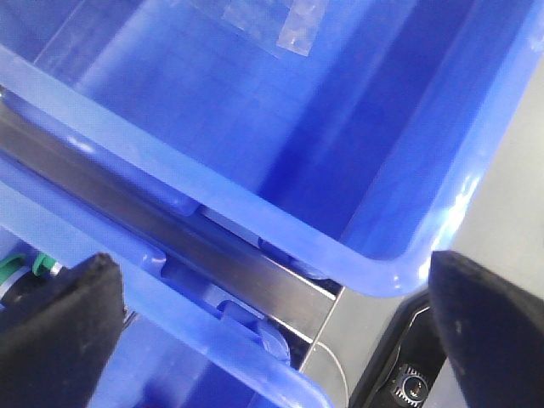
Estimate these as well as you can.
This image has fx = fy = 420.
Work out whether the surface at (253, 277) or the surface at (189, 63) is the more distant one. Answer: surface at (189, 63)
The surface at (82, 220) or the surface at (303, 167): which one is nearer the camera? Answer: surface at (82, 220)
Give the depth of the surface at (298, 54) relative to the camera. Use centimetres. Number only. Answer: 37.1
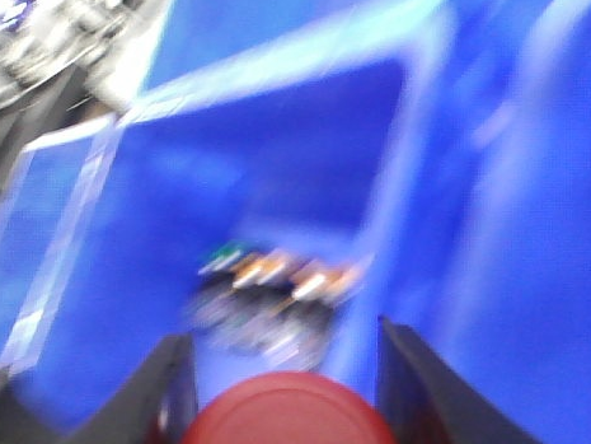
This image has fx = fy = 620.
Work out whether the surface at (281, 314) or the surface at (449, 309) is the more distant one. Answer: surface at (281, 314)
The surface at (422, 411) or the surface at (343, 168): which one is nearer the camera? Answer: surface at (422, 411)
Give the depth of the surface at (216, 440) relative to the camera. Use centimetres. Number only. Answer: 9.3
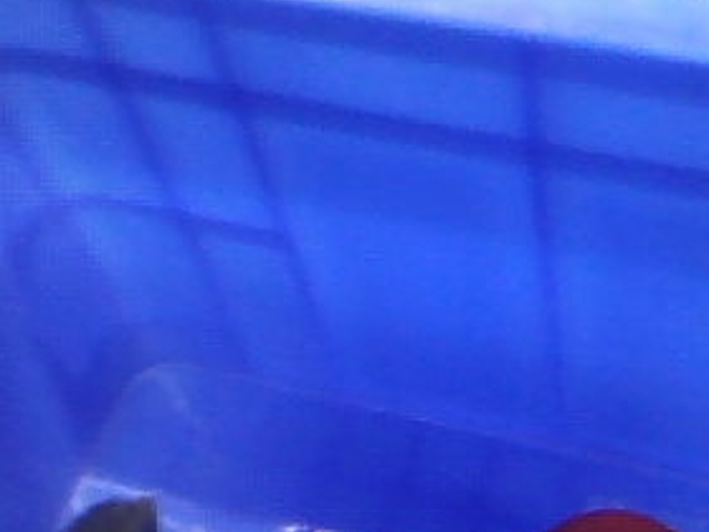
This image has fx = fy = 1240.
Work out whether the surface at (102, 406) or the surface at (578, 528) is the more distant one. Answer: surface at (102, 406)
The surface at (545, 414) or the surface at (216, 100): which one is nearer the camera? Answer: surface at (216, 100)
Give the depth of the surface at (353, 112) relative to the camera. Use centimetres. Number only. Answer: 24.7
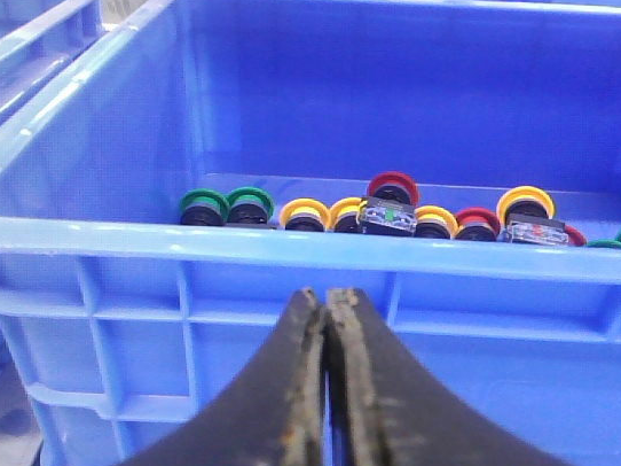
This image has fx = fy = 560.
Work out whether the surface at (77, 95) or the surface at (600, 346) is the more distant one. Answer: surface at (77, 95)
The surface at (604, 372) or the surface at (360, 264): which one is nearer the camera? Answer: surface at (360, 264)
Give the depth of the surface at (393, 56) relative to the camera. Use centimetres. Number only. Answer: 43.8
